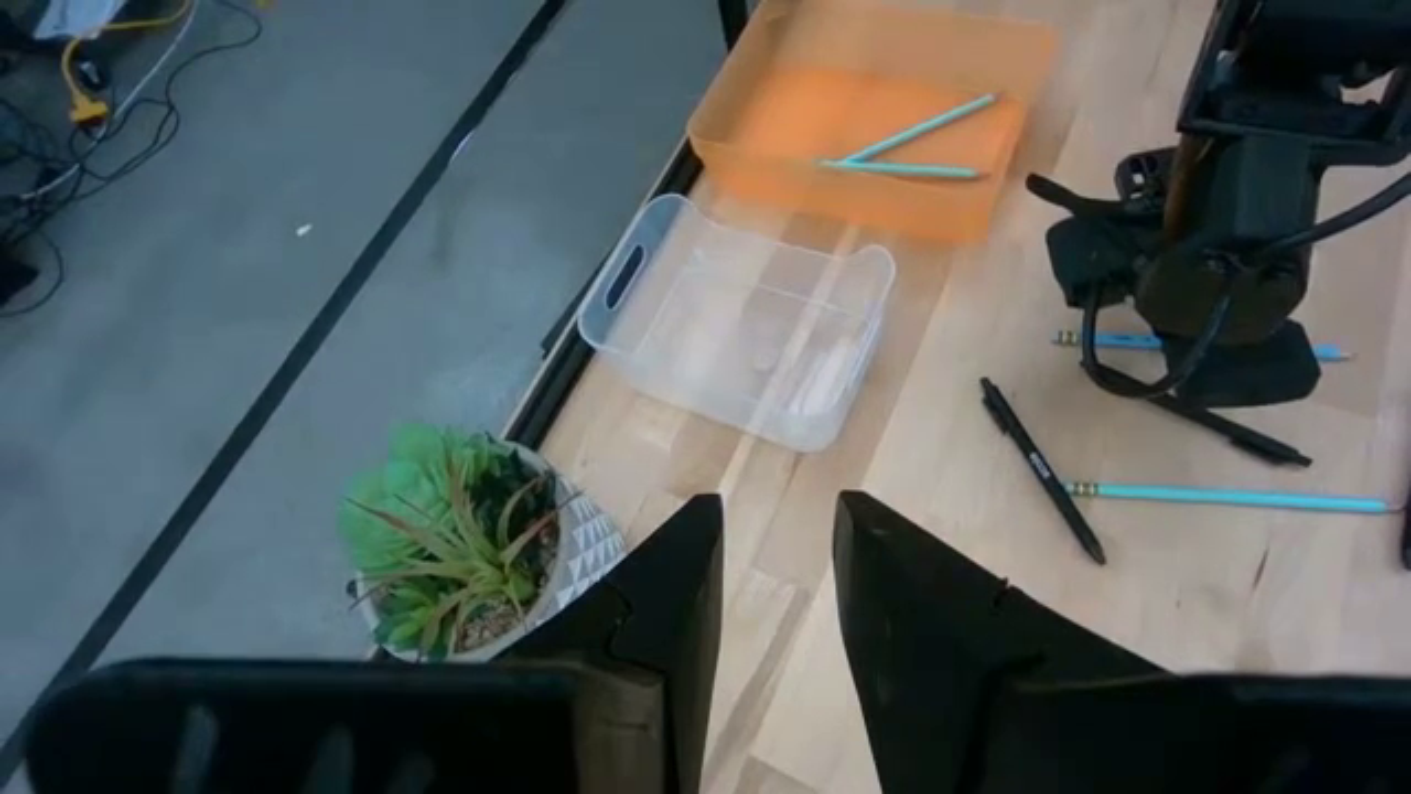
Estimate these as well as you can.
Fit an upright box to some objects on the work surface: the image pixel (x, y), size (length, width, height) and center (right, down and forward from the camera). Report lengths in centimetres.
1. clear plastic container: [757, 334], [20.1, 18.0, 6.5], [3.1, -7.3, 54.5] cm

